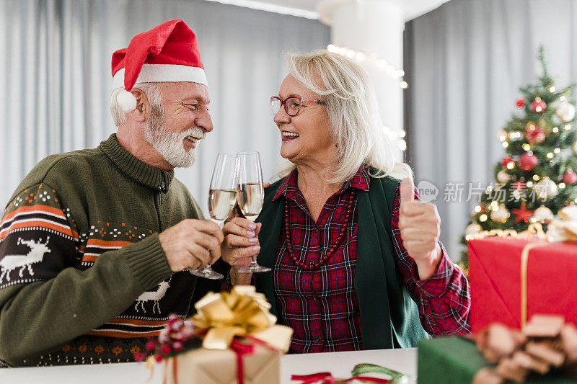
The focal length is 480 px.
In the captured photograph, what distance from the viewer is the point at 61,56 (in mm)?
4051

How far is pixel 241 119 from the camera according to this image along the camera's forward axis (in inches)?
187

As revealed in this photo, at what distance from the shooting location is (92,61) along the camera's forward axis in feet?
13.6

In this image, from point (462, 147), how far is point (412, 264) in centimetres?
356

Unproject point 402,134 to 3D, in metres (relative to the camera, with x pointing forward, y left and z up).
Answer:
(4.12, -0.97, 0.49)

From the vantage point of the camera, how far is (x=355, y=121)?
1724mm

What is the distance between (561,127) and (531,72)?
0.91 m

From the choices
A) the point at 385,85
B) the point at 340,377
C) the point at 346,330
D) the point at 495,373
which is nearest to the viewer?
the point at 495,373

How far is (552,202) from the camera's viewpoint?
3.26 metres

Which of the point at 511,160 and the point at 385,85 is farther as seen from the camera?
the point at 385,85

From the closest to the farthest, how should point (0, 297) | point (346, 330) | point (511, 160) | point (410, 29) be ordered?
point (0, 297), point (346, 330), point (511, 160), point (410, 29)

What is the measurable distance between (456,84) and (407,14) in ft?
2.85

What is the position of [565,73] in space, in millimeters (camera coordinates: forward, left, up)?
(3736, -2135, 919)

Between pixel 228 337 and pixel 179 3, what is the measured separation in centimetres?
445

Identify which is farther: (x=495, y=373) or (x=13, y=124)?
(x=13, y=124)

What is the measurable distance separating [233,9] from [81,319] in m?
4.21

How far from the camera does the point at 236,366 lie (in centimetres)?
61

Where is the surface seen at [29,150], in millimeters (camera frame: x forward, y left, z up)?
(3891, 2078, 330)

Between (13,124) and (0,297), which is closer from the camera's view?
(0,297)

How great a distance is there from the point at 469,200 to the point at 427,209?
3.82m

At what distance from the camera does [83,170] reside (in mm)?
1389

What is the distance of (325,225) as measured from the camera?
155cm

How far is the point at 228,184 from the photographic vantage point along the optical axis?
112cm
